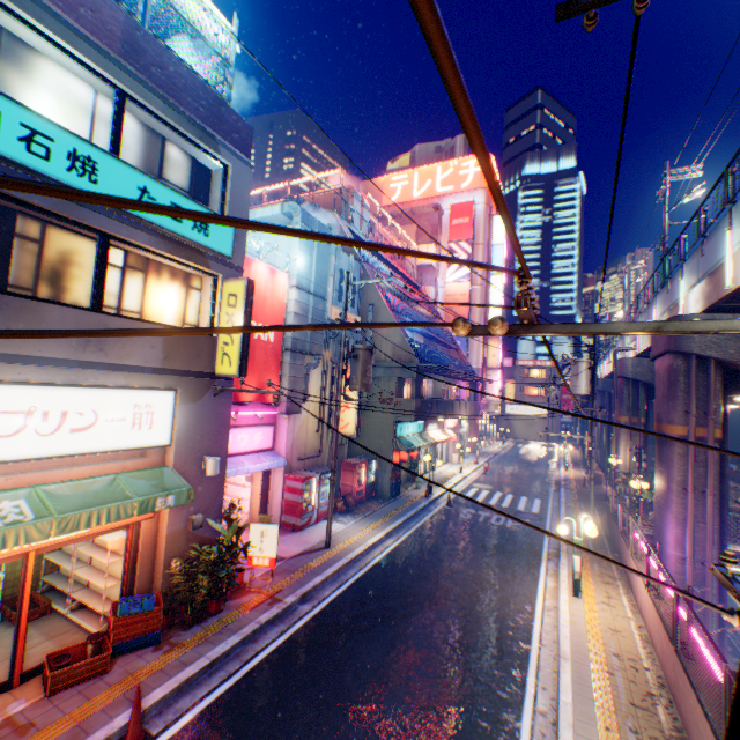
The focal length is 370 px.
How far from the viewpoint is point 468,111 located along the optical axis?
2.89 ft

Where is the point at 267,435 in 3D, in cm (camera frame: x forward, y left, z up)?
(1460, 404, -258)

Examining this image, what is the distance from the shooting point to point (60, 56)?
269 inches

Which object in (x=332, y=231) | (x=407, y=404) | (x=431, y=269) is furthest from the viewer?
(x=431, y=269)

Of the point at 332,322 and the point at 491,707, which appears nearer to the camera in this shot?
the point at 491,707

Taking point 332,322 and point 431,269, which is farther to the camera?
point 431,269

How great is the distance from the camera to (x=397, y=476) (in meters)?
20.6

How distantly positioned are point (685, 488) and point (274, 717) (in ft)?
50.2

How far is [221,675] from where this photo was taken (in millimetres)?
7312

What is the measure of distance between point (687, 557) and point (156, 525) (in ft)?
57.0

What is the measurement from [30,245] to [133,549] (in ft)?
21.3

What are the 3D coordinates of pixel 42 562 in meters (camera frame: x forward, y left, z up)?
(9.21, 8.16, -4.79)

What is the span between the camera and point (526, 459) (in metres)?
38.1

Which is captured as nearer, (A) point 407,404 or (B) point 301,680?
(B) point 301,680

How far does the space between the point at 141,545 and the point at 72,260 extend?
623 centimetres

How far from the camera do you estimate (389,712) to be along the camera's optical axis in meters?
6.73

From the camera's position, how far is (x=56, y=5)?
21.0ft

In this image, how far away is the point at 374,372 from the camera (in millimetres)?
20938

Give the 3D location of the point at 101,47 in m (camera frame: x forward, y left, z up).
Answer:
(7.06, 5.13, 6.14)

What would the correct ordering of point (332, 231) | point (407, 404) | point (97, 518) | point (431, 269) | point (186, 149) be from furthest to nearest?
point (431, 269) → point (407, 404) → point (332, 231) → point (186, 149) → point (97, 518)

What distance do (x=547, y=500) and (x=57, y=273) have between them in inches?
975

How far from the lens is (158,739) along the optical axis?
5.95 m

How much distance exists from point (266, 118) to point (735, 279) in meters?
77.6
